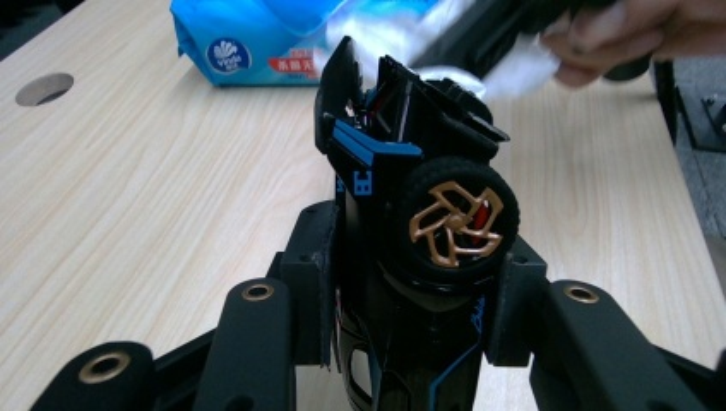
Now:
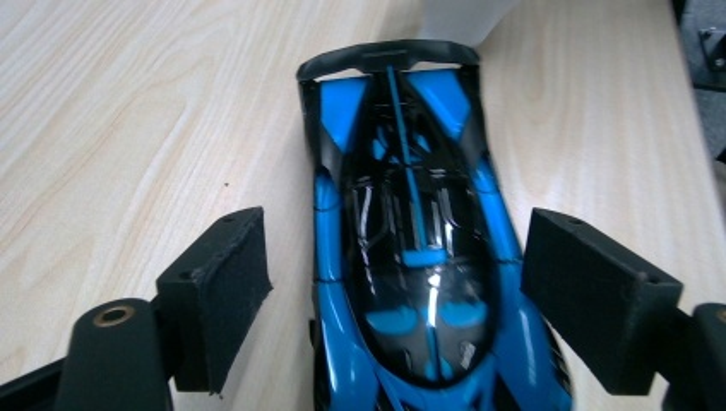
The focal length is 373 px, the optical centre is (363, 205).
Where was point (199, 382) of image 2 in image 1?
on the gripper
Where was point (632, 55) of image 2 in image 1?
[644, 178]
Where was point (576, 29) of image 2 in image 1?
[597, 156]
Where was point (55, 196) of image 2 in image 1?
[217, 294]
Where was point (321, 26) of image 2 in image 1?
hidden
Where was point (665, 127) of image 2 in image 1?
[676, 239]
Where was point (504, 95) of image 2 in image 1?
[547, 212]
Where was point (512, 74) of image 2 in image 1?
[552, 194]
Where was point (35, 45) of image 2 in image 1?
[184, 171]
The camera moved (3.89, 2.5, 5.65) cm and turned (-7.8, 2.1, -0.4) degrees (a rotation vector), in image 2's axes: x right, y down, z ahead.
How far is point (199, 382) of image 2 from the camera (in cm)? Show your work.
Same point in image 1: it moves with the camera, so can't triangulate
Depth by eye ≈ 6.3 cm
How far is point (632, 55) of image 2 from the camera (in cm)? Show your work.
Same point in image 1: (644, 178)
Lens distortion: small
With the camera's turn undone = (644, 178) rotated by (7.8, -2.1, 0.4) degrees = (628, 129)
Shift in y = 129 − 55 = 74 px
Pixels from centre = 129 − 205 = -76 px
Depth = (focal length × move down − pixels from centre × move ahead) ÷ shift = (373 × 2.5 − (-76) × 5.65) ÷ 74 = (932.5 − (-429.4)) ÷ 74 = 1361.9 ÷ 74 = 18.4 cm
